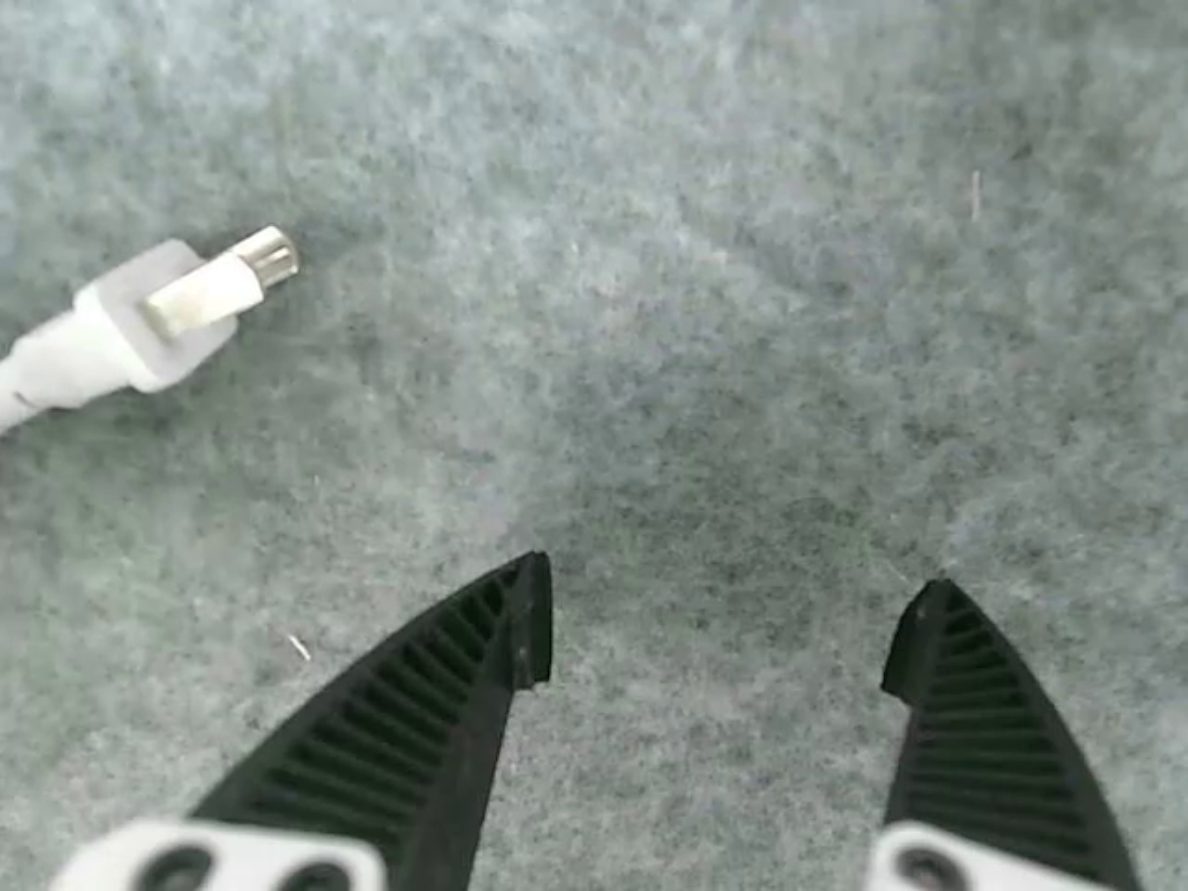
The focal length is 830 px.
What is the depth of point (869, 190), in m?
0.122
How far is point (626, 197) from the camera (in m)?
0.120
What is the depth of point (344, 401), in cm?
12.5
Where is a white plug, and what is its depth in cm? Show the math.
Position in the image: (177, 307)
Edge pixels: (110, 269), (171, 384)
Size in pixels = √((171 - 110)² + (384 - 269)²) = 130 px
Real size ≈ 1.6 cm
Depth = focal length · real size / size in pixels = 830 · 1.6 / 130 = 10.2 cm
